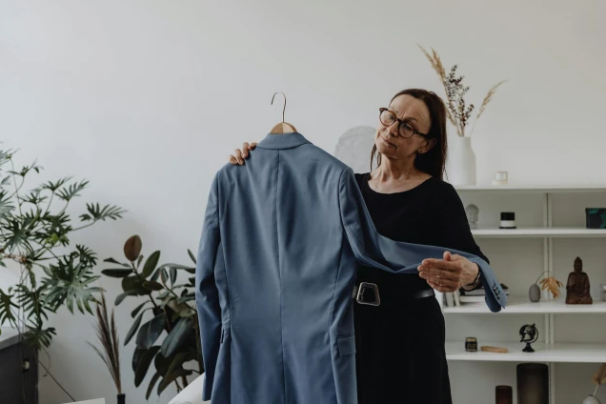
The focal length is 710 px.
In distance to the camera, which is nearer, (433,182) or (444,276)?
(444,276)

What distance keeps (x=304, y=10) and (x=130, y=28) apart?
98 centimetres

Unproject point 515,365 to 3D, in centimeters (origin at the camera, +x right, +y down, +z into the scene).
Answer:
(113, 87, 379)

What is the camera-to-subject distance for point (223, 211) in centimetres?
185

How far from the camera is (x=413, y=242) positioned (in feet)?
6.14

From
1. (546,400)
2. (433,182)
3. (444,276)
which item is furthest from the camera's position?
(546,400)

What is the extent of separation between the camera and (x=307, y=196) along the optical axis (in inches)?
70.5

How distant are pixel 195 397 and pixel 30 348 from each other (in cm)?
161

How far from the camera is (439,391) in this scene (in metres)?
1.78

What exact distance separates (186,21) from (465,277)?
109 inches

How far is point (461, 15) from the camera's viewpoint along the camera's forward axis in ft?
12.6

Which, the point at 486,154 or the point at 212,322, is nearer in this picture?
the point at 212,322

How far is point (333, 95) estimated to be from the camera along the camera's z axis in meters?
3.85

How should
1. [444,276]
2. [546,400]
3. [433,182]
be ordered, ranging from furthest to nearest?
[546,400] → [433,182] → [444,276]

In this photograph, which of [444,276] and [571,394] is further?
[571,394]

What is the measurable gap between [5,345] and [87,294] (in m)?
0.72

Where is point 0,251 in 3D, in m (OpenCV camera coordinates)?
(-1.46, 0.24, 3.36)

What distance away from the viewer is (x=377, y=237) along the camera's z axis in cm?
172

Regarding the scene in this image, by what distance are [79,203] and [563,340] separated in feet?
9.01

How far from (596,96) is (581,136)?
222 mm

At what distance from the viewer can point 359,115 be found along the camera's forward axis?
3.84 m

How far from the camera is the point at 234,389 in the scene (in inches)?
70.4

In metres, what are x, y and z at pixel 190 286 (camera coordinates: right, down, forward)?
(-0.58, 0.43, 3.60)
